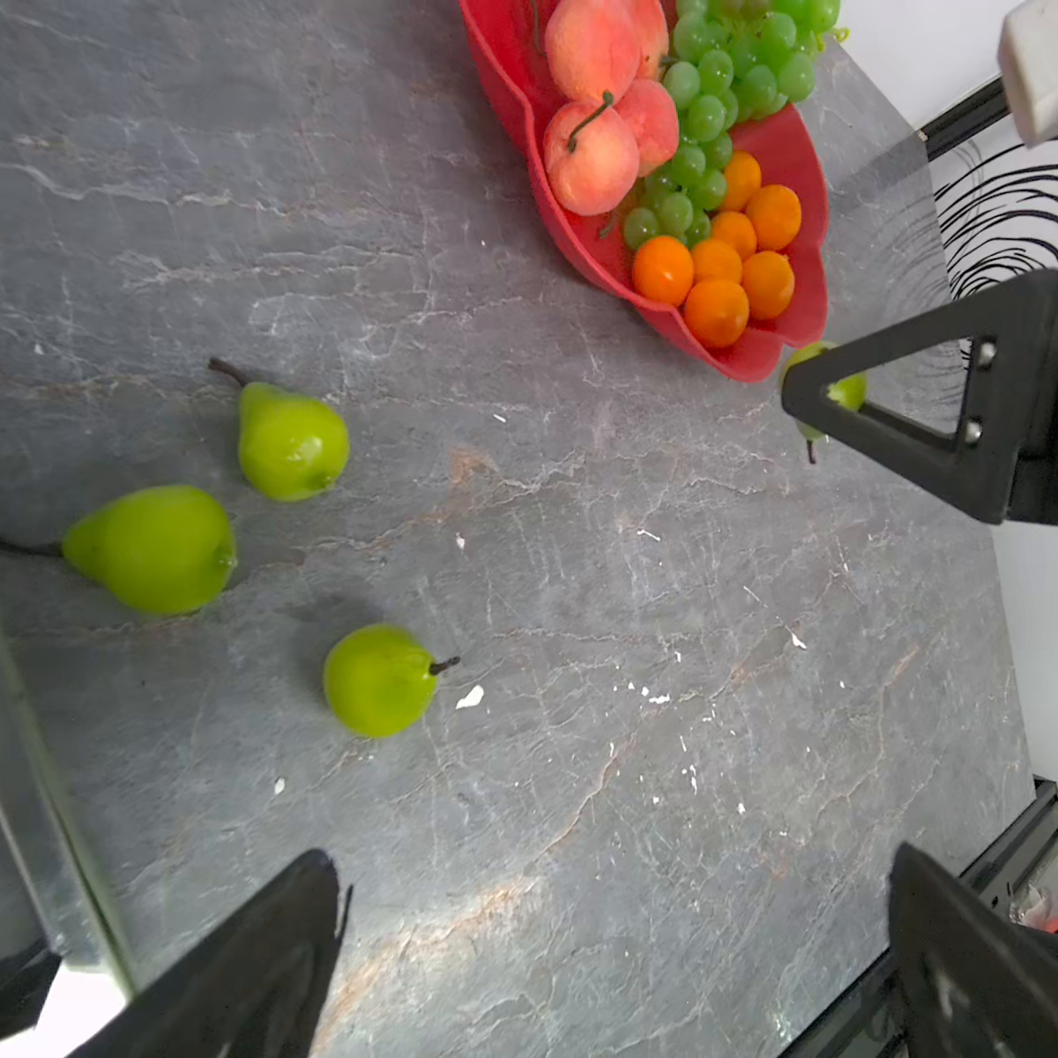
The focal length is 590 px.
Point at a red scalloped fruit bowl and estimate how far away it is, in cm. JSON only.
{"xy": [789, 145], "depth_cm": 36.5}
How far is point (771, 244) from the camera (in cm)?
34.2
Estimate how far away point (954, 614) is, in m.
0.538
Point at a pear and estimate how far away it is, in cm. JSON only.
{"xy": [295, 443], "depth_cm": 16.6}
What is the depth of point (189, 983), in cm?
6.6
